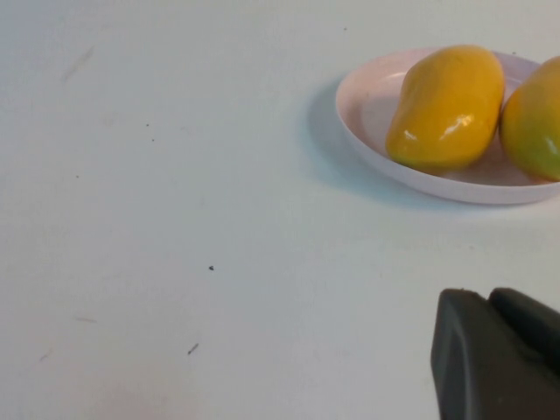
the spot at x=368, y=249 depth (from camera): 295 mm.
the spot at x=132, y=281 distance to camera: 286 mm.
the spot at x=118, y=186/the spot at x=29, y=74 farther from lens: The spot at x=29, y=74.
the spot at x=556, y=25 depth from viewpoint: 481 mm.
